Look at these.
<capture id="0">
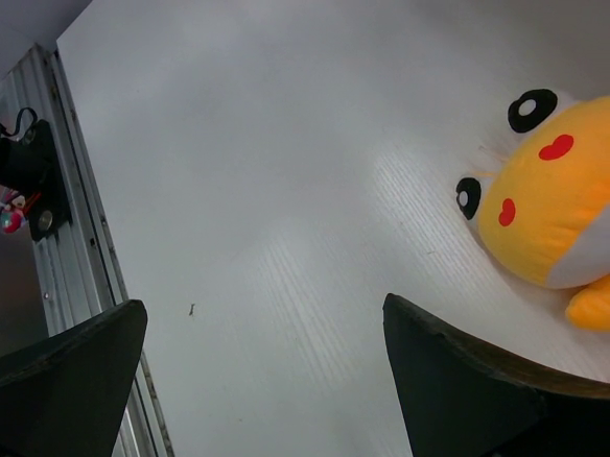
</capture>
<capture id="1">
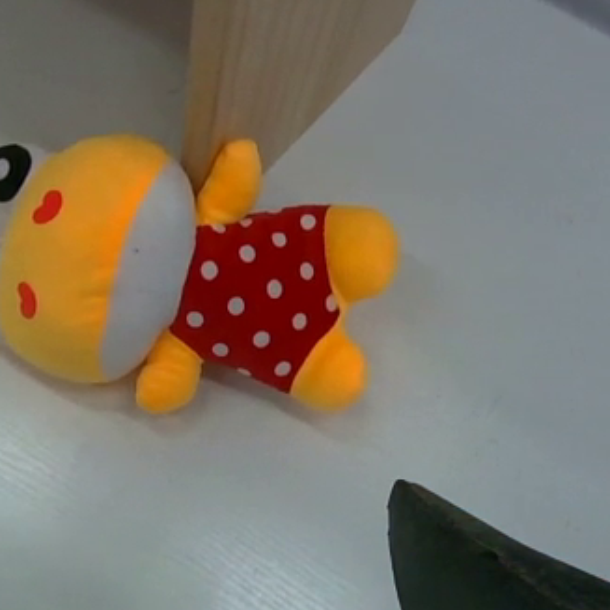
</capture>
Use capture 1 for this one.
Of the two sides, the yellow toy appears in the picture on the left.
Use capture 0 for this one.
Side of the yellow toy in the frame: right.
